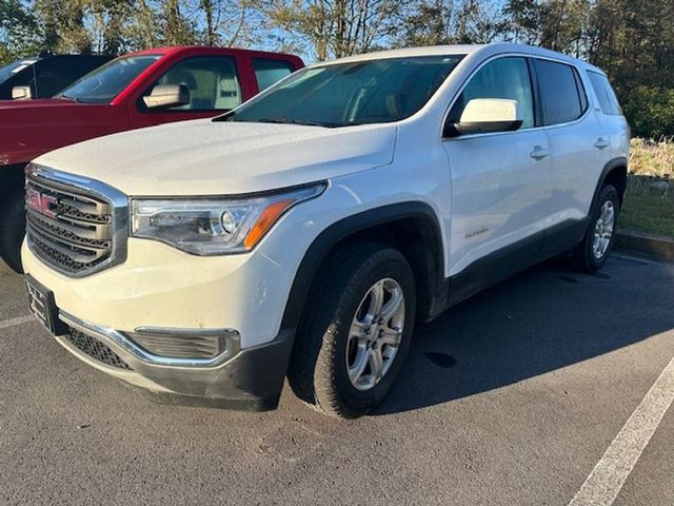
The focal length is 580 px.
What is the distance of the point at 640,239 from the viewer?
20.0 ft

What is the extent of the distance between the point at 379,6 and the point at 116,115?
435 inches

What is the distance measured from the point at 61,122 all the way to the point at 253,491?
3469 millimetres

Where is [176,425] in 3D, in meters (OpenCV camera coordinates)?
(-0.76, 0.81, 2.73)

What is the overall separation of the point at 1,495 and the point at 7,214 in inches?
102

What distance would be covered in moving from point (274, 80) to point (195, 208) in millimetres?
4267

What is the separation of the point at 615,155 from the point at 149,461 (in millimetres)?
4549

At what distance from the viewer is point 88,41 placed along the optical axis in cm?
1517

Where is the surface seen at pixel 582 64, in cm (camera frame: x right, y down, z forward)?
(210, -160, 492)

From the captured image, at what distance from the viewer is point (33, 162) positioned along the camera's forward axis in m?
2.92

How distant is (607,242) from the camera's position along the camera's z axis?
17.9 ft

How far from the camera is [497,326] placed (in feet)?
13.1

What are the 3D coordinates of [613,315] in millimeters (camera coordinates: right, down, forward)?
(2046, 464, 4273)

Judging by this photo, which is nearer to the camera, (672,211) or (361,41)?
(672,211)

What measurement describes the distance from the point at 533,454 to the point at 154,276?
5.93ft

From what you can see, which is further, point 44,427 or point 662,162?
point 662,162

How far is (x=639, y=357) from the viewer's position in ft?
11.8

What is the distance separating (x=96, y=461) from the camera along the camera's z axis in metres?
2.45

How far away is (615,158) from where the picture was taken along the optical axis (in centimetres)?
511

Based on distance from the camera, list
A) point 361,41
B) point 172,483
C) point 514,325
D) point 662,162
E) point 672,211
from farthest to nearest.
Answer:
point 361,41, point 662,162, point 672,211, point 514,325, point 172,483

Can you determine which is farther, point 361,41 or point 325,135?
point 361,41

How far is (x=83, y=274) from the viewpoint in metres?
2.36

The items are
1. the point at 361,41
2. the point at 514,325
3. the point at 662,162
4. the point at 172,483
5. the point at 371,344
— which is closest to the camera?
the point at 172,483
